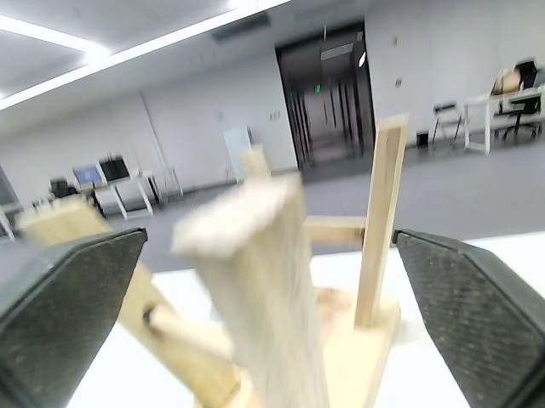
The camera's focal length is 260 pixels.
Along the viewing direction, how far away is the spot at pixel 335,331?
29.2 cm
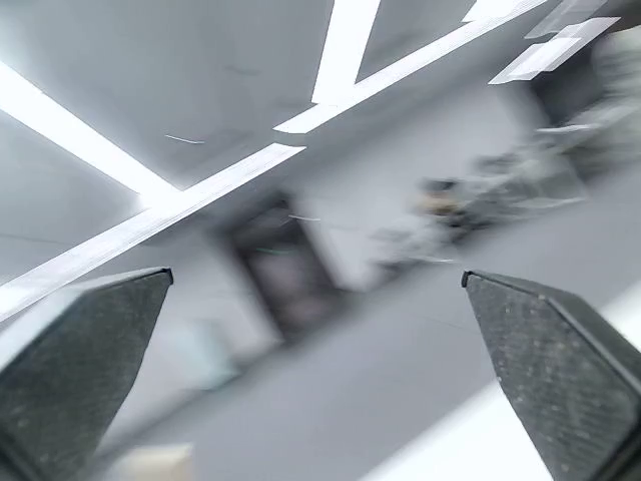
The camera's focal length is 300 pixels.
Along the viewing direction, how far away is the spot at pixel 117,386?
6.9 cm
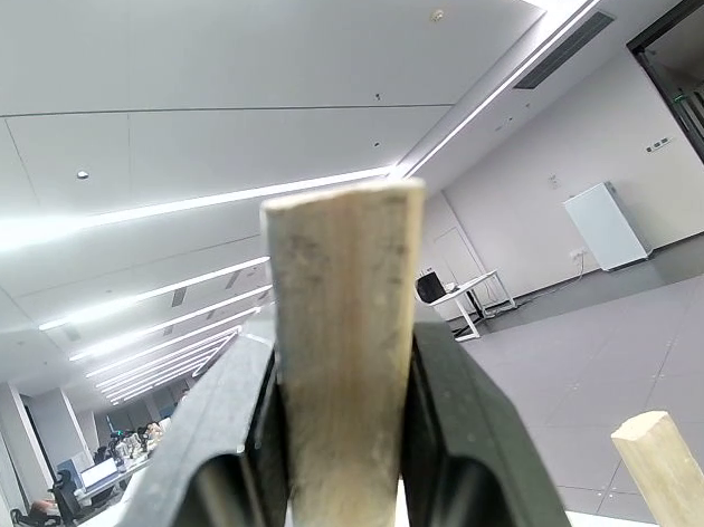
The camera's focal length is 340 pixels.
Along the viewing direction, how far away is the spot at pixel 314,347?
6.1 cm
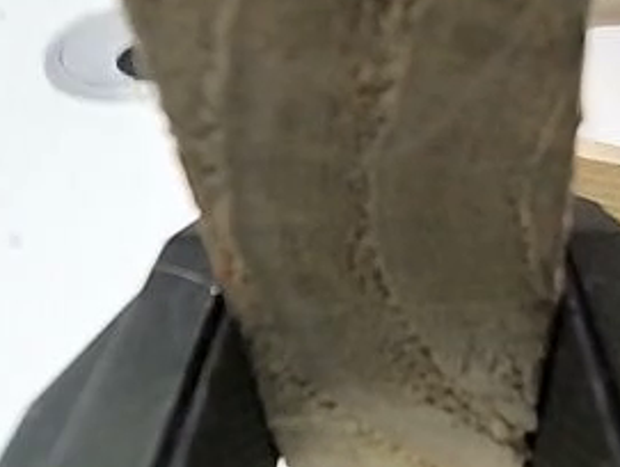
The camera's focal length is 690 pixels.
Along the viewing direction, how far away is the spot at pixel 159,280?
7.1 cm
